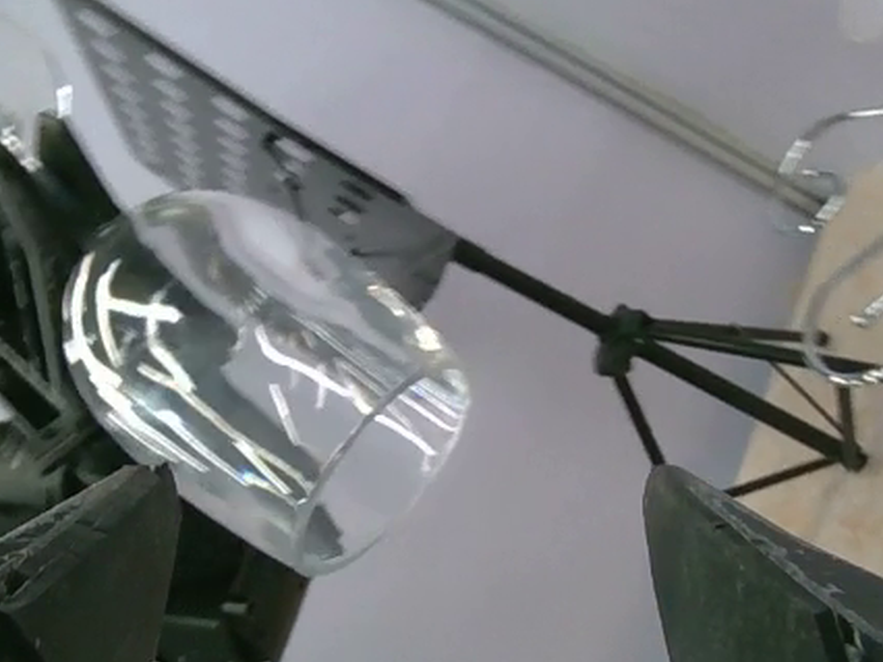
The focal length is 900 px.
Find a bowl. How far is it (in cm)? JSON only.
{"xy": [251, 370], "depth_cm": 18.0}
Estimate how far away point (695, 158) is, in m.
1.088
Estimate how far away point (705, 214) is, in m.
1.081
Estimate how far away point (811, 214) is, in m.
1.100
